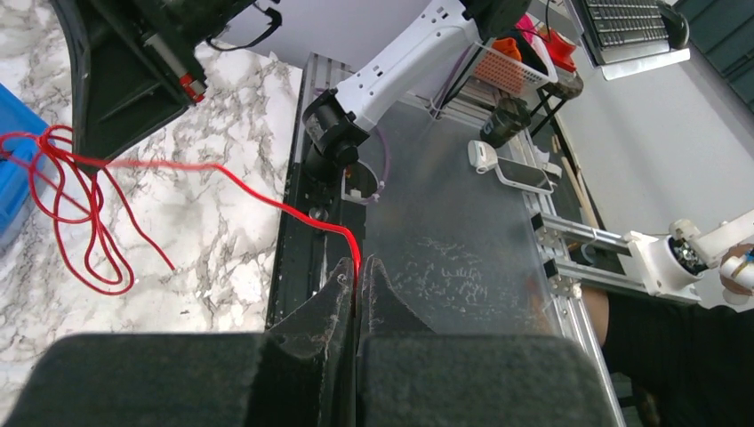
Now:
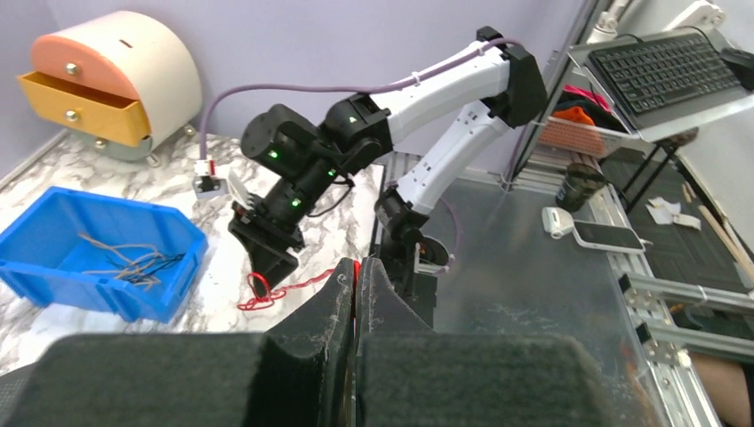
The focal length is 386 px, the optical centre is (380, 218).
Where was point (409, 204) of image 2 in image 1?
[351, 115]
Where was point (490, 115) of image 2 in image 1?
[465, 15]
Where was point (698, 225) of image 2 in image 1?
[560, 173]
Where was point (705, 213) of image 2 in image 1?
[565, 163]
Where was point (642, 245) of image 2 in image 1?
[550, 187]
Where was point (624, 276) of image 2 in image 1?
[537, 215]
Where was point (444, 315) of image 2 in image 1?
[373, 247]
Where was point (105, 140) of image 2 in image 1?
out of view
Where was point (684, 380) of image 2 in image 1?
[576, 309]
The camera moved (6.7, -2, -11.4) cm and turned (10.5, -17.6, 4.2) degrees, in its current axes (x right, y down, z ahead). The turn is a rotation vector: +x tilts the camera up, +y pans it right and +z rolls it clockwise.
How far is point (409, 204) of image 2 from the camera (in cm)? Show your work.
Same point in image 1: (351, 115)
Lens distortion: small
With the camera's turn undone = (351, 115) rotated by (-10.5, 17.6, -4.2) degrees = (466, 185)
Shift in x = 466 − 409 = 57 px
Pixels from centre = 466 − 380 = 86 px
Depth = (focal length × move right − pixels from centre × move ahead) / shift = (386 × 6.7 − 86 × (-11.4)) / 57 = (2586.2 − (-980.4)) / 57 = 3566.6 / 57 = 62.6 cm
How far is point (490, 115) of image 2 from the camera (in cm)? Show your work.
Same point in image 1: (465, 15)
Lens distortion: small
With the camera's turn undone = (465, 15) rotated by (-10.5, 17.6, -4.2) degrees = (576, 71)
Shift in x = 576 − 490 = 86 px
Pixels from centre = 576 − 380 = 196 px
Depth = (focal length × move right − pixels from centre × move ahead) / shift = (386 × 6.7 − 196 × (-11.4)) / 86 = (2586.2 − (-2234.4)) / 86 = 4820.6 / 86 = 56.1 cm
